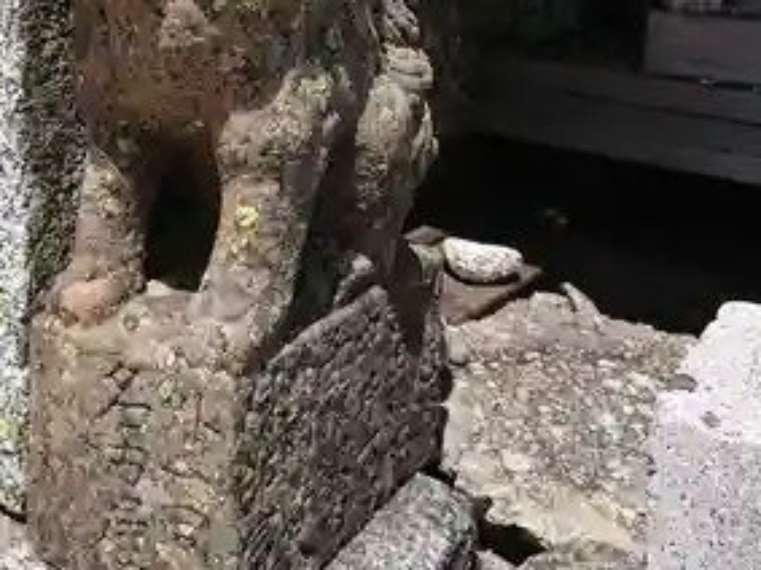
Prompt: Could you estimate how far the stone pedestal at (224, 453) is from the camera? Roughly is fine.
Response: 40 in

